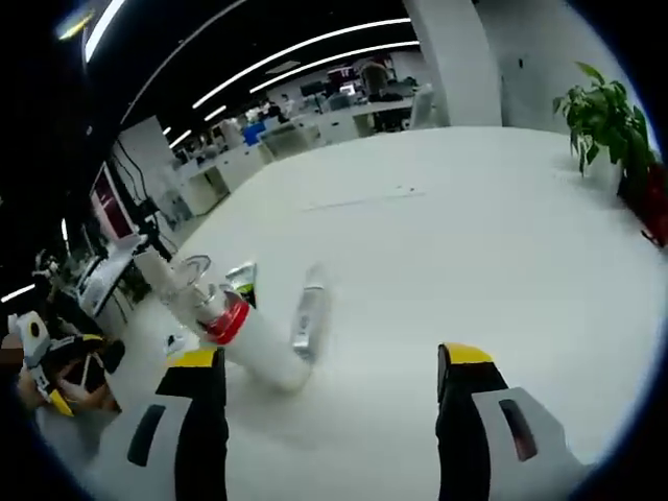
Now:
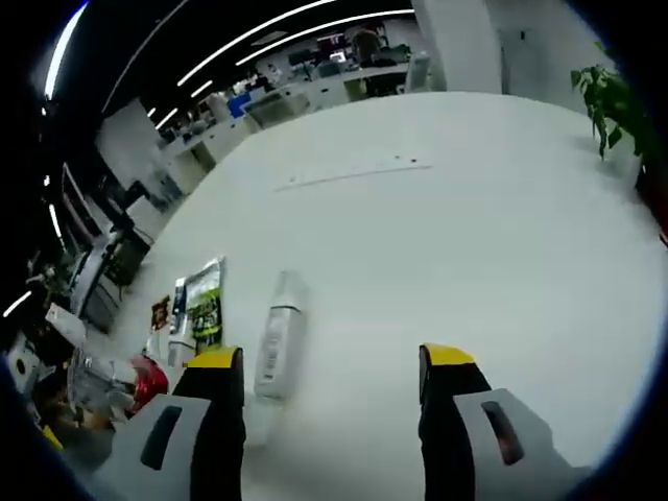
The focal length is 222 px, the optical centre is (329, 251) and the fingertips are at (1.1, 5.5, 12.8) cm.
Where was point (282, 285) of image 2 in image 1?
[311, 276]
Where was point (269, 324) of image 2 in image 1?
[301, 302]
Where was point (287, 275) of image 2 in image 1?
[315, 268]
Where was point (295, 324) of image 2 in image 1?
[322, 302]
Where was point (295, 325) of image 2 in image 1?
[322, 303]
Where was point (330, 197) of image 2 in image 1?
[345, 218]
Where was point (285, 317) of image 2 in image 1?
[315, 296]
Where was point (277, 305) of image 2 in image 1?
[308, 286]
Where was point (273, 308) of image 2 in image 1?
[306, 289]
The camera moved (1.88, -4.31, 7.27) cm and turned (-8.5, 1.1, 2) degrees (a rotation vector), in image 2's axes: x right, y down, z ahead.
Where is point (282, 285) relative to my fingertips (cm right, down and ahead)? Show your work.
Match in image 1: (311, 276)
Lens distortion: small
With the camera's turn undone = (311, 276) rotated by (8.5, -1.1, -2) degrees = (307, 244)
Disparity in y = 244 - 285 = -41 px
Pixels from centre = 244 - 251 = -7 px
Depth = (focal length * move down - pixels from centre * move ahead) / disparity = (222 * (-4.31) - (-7) * 7.27) / (-41) = (-956.82 - (-50.89)) / (-41) = -905.93 / (-41) = 22.1 cm
Right of the camera ≈ -4.9 cm
Down from the camera ≈ 3.5 cm
From the fingertips = (right, down, depth) - fingertips = (-4.9, 3.5, 22.1) - (1.1, 5.5, 12.8) = (-6.0, -2.0, 9.3) cm
Is that point where the fingertips would close? no
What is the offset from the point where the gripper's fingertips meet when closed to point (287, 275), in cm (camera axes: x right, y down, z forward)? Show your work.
Match in image 1: (315, 268)
Lens distortion: small
With the camera's turn undone = (315, 268) rotated by (8.5, -1.1, -2) degrees = (311, 236)
Disparity in y = 236 - 275 = -39 px
Pixels from centre = 236 - 251 = -15 px
Depth = (focal length * move down - pixels from centre * move ahead) / disparity = (222 * (-4.31) - (-15) * 7.27) / (-39) = (-956.82 - (-109.05)) / (-39) = -847.77 / (-39) = 21.7 cm
Right of the camera = (x - centre x) * depth / focal length = (287 - 329) * 21.7 / 222 = -4.1 cm
Down from the camera = (y - centre y) * depth / focal length = (275 - 251) * 21.7 / 222 = 2.3 cm
From the fingertips = (right, down, depth) - fingertips = (-4.1, 2.3, 21.7) - (1.1, 5.5, 12.8) = (-5.2, -3.2, 8.9) cm
Is that point where the fingertips would close? no
